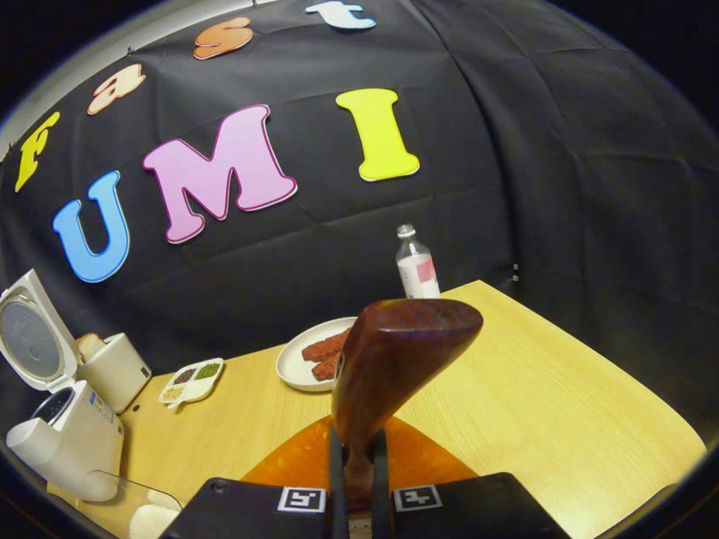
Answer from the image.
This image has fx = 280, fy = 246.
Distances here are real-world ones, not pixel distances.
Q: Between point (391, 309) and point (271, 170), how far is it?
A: about 63.5 cm
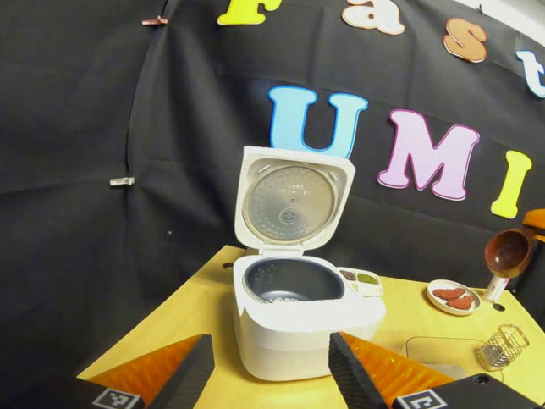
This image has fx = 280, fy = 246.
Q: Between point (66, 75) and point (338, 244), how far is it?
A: about 108.5 cm
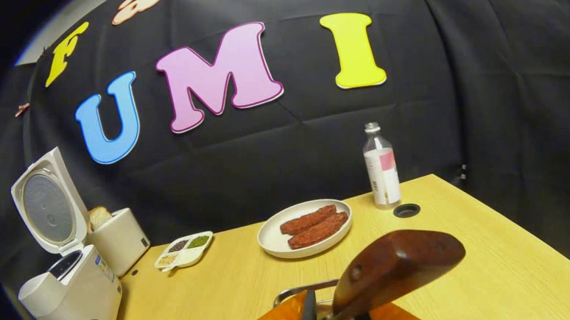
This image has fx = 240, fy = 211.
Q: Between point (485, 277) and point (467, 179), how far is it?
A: about 65.1 cm
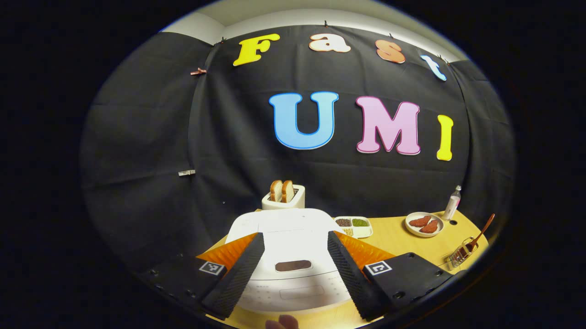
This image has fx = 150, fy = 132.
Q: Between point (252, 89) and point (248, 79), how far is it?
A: about 8.5 cm
